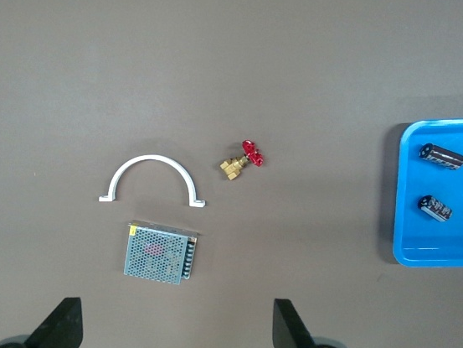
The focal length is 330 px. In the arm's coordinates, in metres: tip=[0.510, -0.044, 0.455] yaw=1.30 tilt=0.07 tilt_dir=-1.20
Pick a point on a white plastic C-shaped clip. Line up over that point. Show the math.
White plastic C-shaped clip: at (196, 203)
Where the gripper would land: (206, 194)
Gap right in the picture ≈ -0.018 m
Gap up in the picture ≈ -0.012 m
Picture right, in the arm's axes = (cos(yaw), sin(yaw)) = (cos(1.30), sin(1.30)) = (0.267, 0.964)
Picture up, in the arm's axes = (-sin(yaw), cos(yaw)) = (-0.964, 0.267)
Move = gap right × picture right + gap up × picture up = -0.018 × (0.267, 0.964) + (-0.012) × (-0.964, 0.267) = (0.007, -0.021) m
Goal = tip + move = (0.510, -0.044) + (0.007, -0.021) = (0.517, -0.065) m
Distance to move = √(0.007² + (-0.021)²) = 0.022 m
Lined up before the move (within 0.02 m)? 0.022 ≥ 0.02, so no
